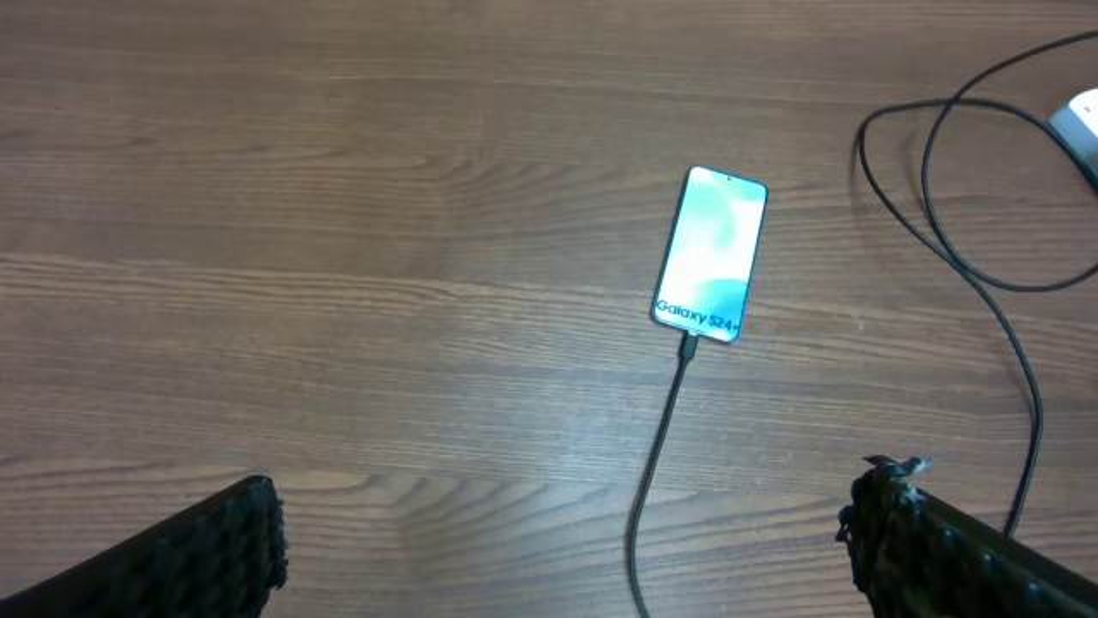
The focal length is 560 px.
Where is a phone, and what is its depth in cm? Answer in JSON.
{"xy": [699, 302], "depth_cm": 47.4}
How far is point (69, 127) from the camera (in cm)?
50.8
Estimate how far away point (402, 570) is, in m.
0.407
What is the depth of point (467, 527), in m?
0.418
